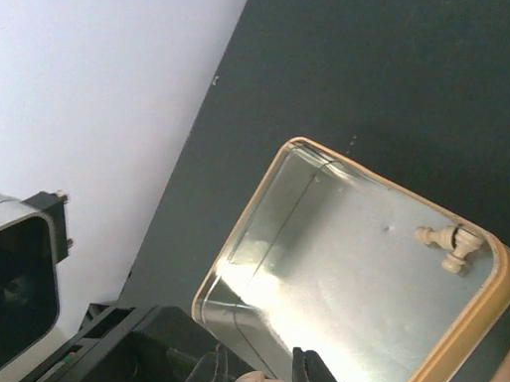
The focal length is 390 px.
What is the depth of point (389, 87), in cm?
32.2
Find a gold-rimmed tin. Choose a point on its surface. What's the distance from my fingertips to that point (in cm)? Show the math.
Where the fingertips would meet: pixel (259, 372), depth ≈ 9.6 cm
Gold-rimmed tin: pixel (333, 297), depth ≈ 31.0 cm
Ahead = object depth − fingertip depth = 31.0 − 9.6 = 21.4 cm
Right of the fingertips ≈ 6.5 cm
Down from the fingertips ≈ 1.5 cm
Distance = √(ahead² + right² + down²) = √(21.4² + 6.5² + 1.5²) = 22.4 cm
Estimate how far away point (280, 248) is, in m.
0.360
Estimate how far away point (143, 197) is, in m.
0.609
